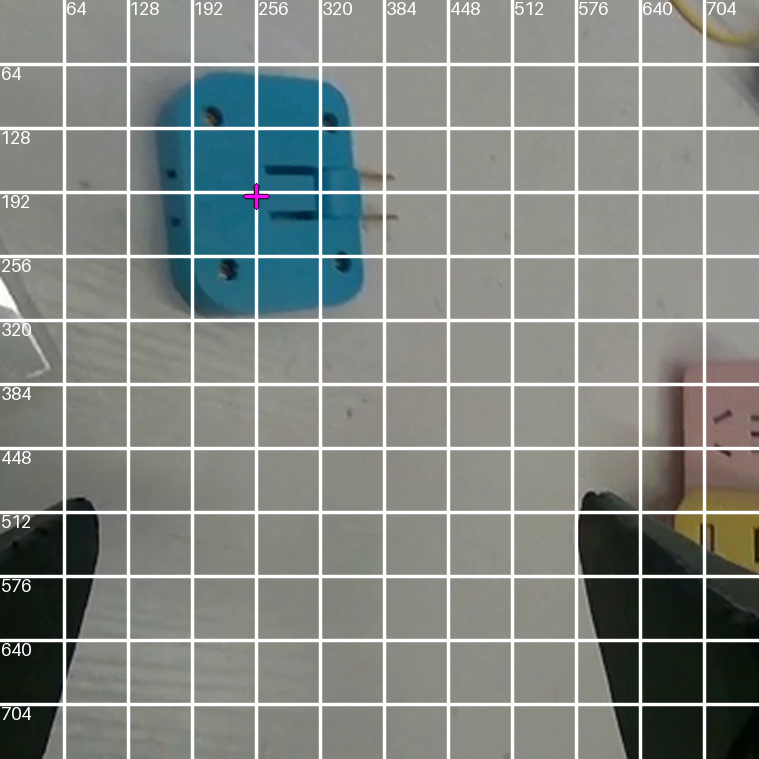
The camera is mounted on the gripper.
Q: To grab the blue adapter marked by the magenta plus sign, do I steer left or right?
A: left
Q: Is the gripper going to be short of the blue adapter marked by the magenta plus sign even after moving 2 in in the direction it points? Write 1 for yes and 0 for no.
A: 1
